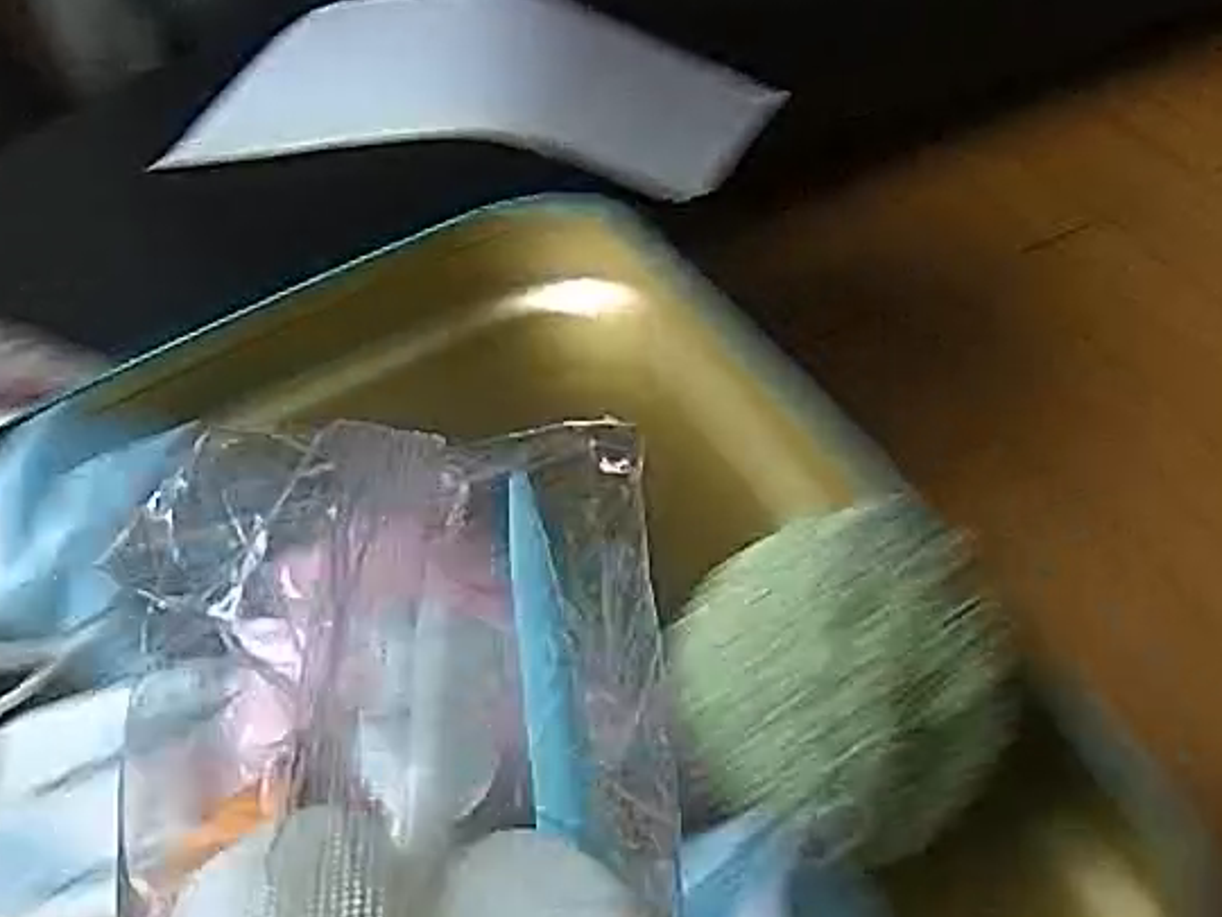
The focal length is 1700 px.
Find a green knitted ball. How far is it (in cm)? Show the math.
Position in the image: (842, 664)
Edges: (776, 532), (920, 848)
Apparent size = √((920 - 776)² + (848 - 532)²) = 347 px
True size ≈ 5.6 cm
Distance = focal length · true size / apparent size = 1700 · 5.6 / 347 = 27.4 cm
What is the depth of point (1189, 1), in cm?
108.4
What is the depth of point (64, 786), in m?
0.321
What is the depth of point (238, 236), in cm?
69.4
